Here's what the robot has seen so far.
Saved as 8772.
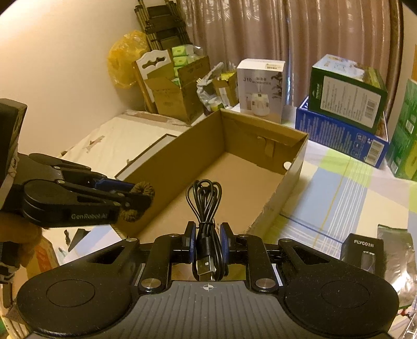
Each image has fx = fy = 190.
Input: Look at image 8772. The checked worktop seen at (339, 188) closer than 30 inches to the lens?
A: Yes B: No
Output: A
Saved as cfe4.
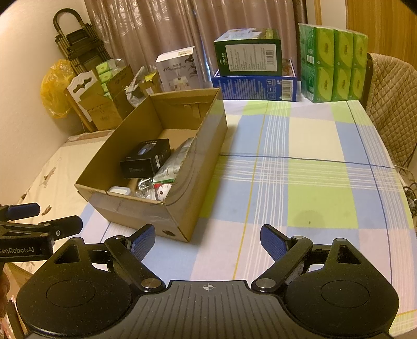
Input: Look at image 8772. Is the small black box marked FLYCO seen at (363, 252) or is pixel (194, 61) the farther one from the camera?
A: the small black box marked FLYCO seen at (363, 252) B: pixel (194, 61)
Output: B
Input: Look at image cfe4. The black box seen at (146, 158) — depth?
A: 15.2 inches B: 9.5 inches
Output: A
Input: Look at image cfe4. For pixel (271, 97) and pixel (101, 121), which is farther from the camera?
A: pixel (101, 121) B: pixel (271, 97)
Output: A
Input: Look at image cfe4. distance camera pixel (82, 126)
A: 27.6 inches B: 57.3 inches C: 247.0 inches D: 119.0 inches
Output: B
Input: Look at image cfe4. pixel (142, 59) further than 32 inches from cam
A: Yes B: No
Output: A
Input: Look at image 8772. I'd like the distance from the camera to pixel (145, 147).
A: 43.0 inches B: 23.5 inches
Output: A
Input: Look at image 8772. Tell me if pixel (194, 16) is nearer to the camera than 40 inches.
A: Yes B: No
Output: B
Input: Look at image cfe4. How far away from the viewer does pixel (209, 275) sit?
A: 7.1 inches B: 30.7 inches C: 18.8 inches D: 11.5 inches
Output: D
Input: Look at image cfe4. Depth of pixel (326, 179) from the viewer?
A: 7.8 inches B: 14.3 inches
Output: B
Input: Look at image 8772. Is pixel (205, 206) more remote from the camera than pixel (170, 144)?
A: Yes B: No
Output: B
